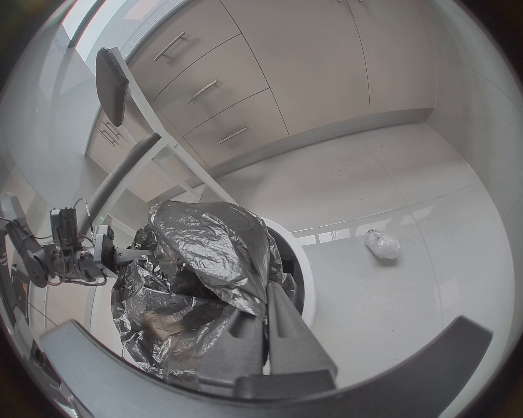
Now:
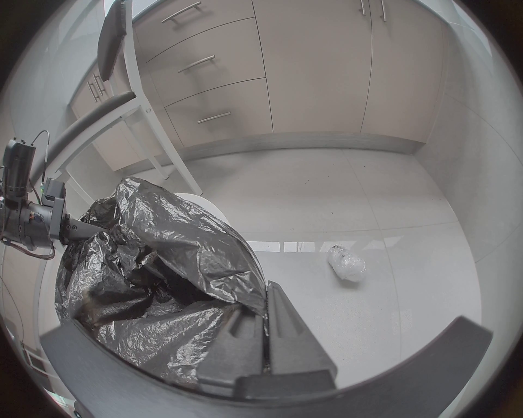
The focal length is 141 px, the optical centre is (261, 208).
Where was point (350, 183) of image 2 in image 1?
[373, 167]
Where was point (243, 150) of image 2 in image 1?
[264, 157]
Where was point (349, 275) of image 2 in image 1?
[386, 254]
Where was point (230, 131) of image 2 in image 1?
[249, 143]
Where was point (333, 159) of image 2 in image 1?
[350, 146]
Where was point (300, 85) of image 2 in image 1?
[303, 86]
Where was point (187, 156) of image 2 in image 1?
[215, 174]
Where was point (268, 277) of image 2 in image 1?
[316, 268]
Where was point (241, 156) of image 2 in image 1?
[264, 163]
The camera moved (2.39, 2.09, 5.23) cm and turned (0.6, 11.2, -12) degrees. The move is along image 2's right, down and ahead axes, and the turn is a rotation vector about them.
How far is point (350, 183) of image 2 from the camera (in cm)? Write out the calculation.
Same point in image 1: (373, 167)
Lens distortion: too large to triangulate
Estimated depth ~ 46.3 cm
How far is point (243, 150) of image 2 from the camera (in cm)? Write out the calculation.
Same point in image 1: (264, 157)
Lens distortion: small
With the camera's turn undone = (264, 157) rotated by (-0.6, -11.2, 12) degrees = (247, 157)
Parallax in y = 157 - 150 = 7 px, too small to triangulate
Estimated depth ~ 70.2 cm
